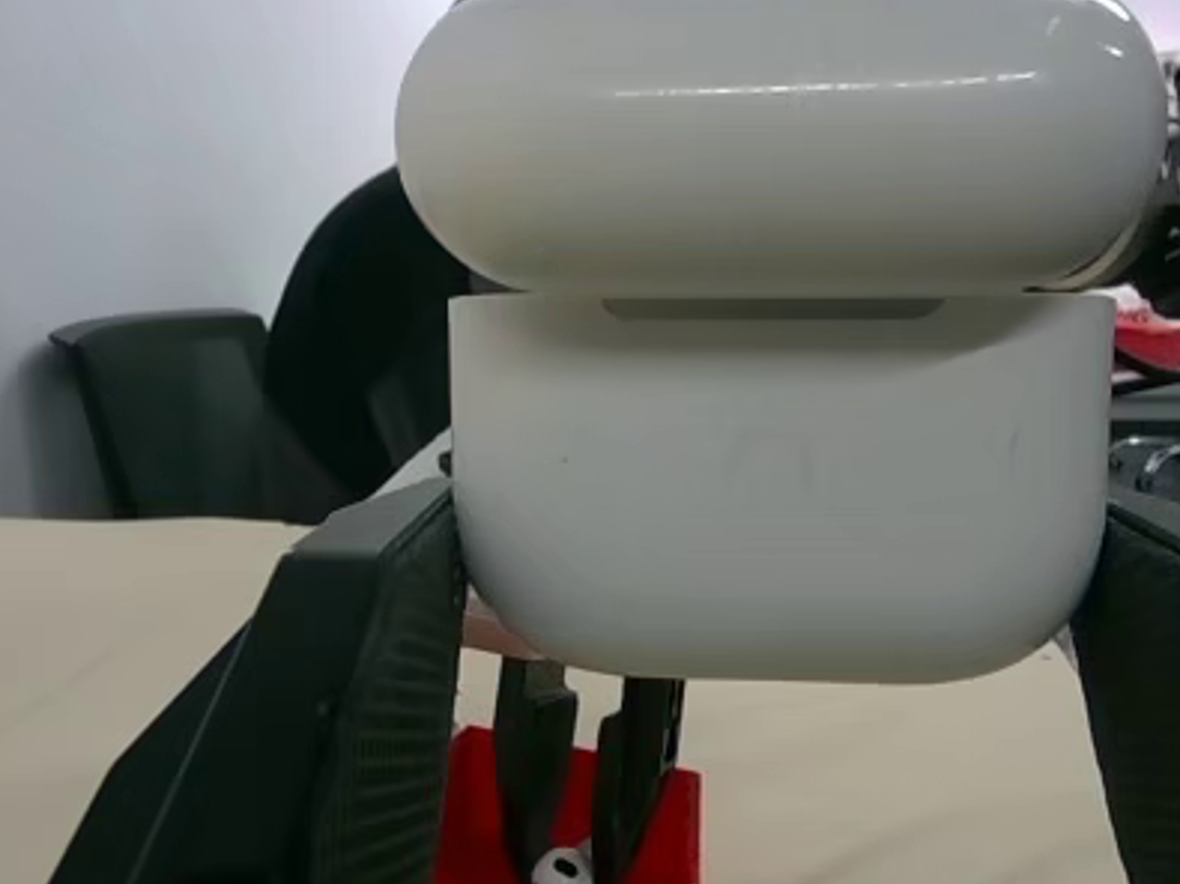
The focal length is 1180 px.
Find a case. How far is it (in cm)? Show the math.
Position in the image: (781, 338)
Endpoints: (455, 489), (1106, 489)
Span in pixels = 1106 − 455 = 651 px
Physical span ≈ 5.0 cm
Depth = focal length × physical span / span in pixels = 1180 × 5.0 / 651 = 9.1 cm
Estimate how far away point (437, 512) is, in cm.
9.5
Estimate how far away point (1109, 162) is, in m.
0.074
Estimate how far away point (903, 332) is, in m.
0.085
